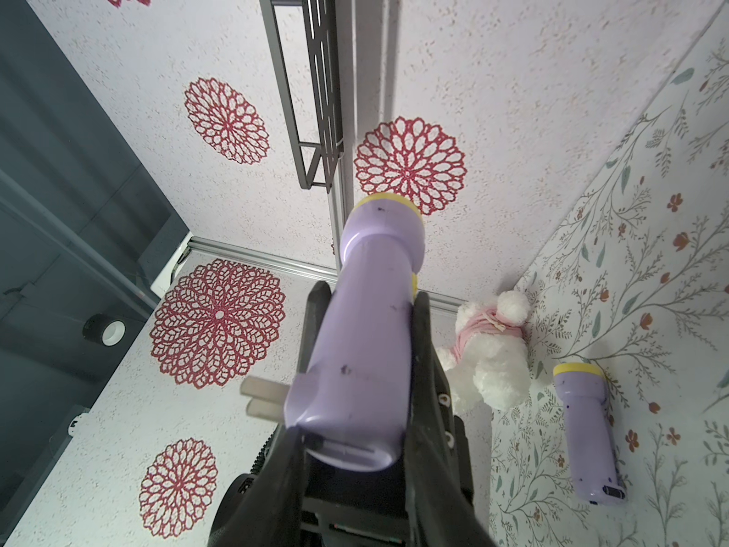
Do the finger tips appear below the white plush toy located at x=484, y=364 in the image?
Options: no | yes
yes
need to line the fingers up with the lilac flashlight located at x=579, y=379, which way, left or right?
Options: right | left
right
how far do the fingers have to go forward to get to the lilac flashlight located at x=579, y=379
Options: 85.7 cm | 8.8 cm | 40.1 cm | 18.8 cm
18.8 cm
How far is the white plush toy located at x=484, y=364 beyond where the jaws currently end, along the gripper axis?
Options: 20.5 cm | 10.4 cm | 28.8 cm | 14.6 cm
28.8 cm
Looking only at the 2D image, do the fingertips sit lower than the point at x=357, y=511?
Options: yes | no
no
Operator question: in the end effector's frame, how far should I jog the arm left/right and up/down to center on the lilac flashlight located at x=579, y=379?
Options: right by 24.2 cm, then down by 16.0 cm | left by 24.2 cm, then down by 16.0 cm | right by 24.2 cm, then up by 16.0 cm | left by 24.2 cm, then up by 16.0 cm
right by 24.2 cm, then down by 16.0 cm
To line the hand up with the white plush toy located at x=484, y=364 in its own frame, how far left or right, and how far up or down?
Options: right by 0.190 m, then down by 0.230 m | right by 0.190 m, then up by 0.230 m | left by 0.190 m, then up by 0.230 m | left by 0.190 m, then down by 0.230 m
right by 0.190 m, then down by 0.230 m
